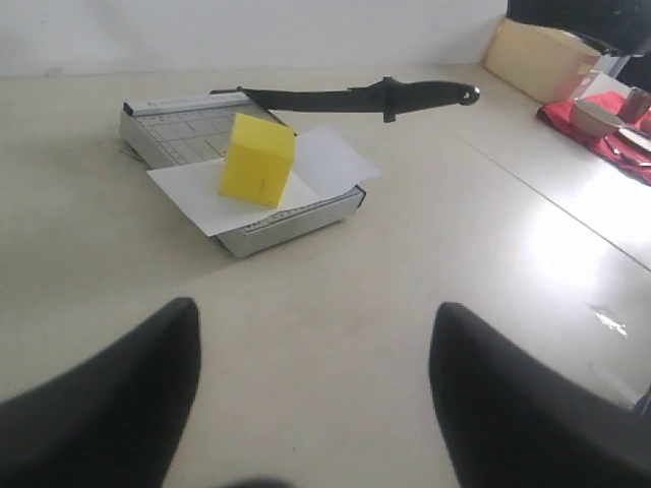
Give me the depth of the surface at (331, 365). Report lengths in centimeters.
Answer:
About 41.2 cm
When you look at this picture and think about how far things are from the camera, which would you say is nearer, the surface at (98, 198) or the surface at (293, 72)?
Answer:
The surface at (98, 198)
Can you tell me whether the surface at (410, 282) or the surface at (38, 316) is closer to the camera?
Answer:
The surface at (38, 316)
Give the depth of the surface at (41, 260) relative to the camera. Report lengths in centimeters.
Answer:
About 39.9 cm
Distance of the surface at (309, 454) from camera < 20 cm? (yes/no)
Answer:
No
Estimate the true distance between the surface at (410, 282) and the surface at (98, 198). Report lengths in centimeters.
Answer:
About 32.8 cm
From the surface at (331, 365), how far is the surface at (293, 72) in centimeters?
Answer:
About 60.3 cm
